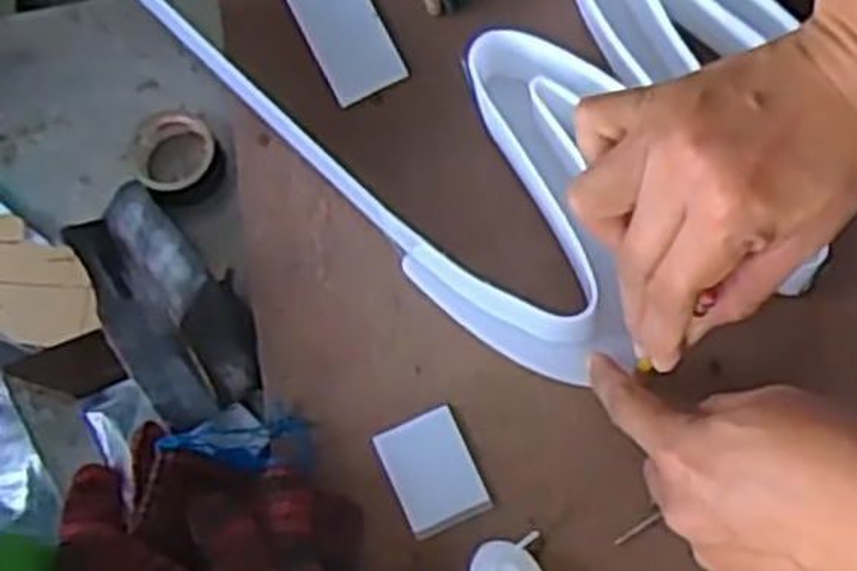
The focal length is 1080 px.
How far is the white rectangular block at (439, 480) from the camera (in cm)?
51.0
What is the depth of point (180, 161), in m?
0.544
